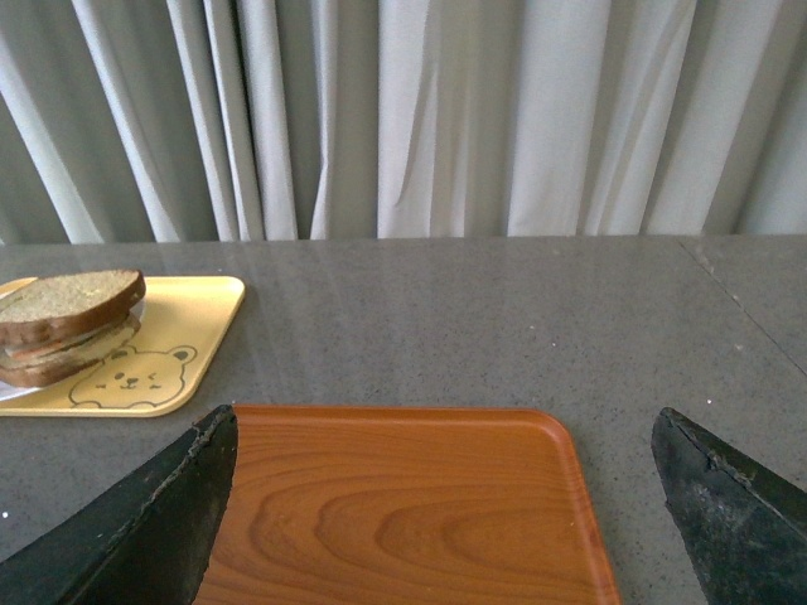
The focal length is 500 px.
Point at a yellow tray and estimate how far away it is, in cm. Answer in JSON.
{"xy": [153, 374], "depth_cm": 48.2}
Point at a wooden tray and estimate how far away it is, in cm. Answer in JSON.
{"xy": [359, 504], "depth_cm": 35.8}
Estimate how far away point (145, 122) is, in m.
0.646
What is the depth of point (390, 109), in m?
0.604
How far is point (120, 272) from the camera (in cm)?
51.8
